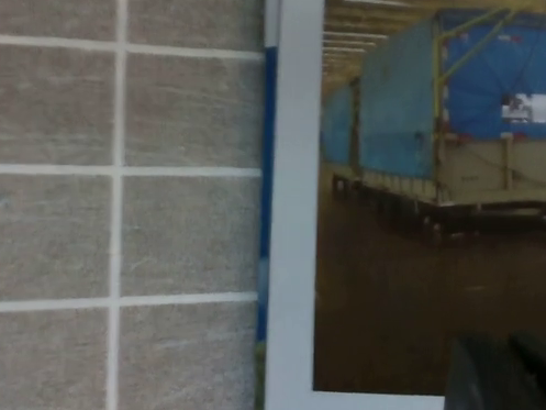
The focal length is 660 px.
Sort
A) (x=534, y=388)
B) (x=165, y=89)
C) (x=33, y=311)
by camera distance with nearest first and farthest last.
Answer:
(x=534, y=388)
(x=33, y=311)
(x=165, y=89)

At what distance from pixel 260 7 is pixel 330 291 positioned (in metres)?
0.104

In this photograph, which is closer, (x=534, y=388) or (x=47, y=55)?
(x=534, y=388)

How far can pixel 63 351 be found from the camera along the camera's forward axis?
0.195 m

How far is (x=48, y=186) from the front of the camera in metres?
0.204

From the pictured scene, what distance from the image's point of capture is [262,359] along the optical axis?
0.213 metres

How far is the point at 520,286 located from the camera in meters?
0.221

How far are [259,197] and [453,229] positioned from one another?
6.4 cm

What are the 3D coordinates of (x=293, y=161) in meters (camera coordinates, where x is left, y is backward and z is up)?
(-0.007, -0.224, 0.015)

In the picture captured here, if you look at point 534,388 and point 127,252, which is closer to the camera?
point 534,388

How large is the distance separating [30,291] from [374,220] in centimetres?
11.1

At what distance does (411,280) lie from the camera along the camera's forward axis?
0.218 m

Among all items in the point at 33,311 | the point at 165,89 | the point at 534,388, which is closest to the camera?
the point at 534,388

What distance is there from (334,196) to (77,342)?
0.094m

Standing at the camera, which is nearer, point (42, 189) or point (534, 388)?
point (534, 388)

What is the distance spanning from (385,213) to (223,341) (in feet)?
0.221

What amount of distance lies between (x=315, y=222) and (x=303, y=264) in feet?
0.048

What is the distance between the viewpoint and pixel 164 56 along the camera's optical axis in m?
0.223

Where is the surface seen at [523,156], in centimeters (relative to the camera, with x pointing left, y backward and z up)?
(-8.2, -22.5, 1.6)

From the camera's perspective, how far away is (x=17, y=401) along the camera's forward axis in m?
0.189

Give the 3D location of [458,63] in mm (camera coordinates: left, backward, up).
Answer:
(-62, -227, 47)

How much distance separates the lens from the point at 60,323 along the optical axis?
19.7cm

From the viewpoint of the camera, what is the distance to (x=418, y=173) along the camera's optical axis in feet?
0.729
